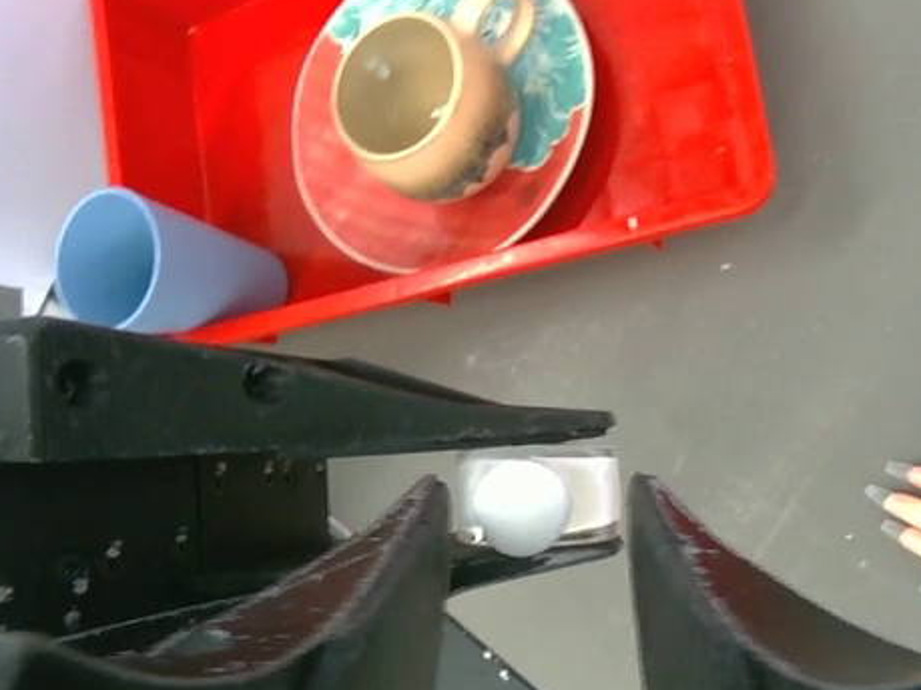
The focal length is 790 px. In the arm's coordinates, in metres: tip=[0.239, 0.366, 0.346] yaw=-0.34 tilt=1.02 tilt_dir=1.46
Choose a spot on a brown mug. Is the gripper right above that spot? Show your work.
Brown mug: pixel (424, 93)
Going straight down, the gripper lands at: (569, 486)
Error right in the image ≈ -0.174 m
Error up in the image ≈ 0.224 m
Image right, in the arm's axes = (cos(yaw), sin(yaw)) = (cos(-0.34), sin(-0.34)) = (0.943, -0.333)
Image up, in the arm's axes = (-sin(yaw), cos(yaw)) = (0.333, 0.943)
Move = error right × image right + error up × image up = -0.174 × (0.943, -0.333) + 0.224 × (0.333, 0.943) = (-0.089, 0.269) m
Goal = tip + move = (0.239, 0.366) + (-0.089, 0.269) = (0.150, 0.635) m
Length of the move = √((-0.089)² + 0.269²) = 0.283 m
Lined up (within 0.02 m)? 0.283 ≥ 0.02, so no
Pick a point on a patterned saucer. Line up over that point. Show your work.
Patterned saucer: pixel (396, 235)
Going straight down, the gripper lands at: (569, 486)
Error right in the image ≈ -0.222 m
Error up in the image ≈ 0.156 m
Image right, in the arm's axes = (cos(yaw), sin(yaw)) = (cos(-0.34), sin(-0.34)) = (0.943, -0.333)
Image up, in the arm's axes = (-sin(yaw), cos(yaw)) = (0.333, 0.943)
Move = error right × image right + error up × image up = -0.222 × (0.943, -0.333) + 0.156 × (0.333, 0.943) = (-0.157, 0.221) m
Goal = tip + move = (0.239, 0.366) + (-0.157, 0.221) = (0.082, 0.587) m
Length of the move = √((-0.157)² + 0.221²) = 0.271 m
Lined up before moving (within 0.02 m)? 0.271 ≥ 0.02, so no
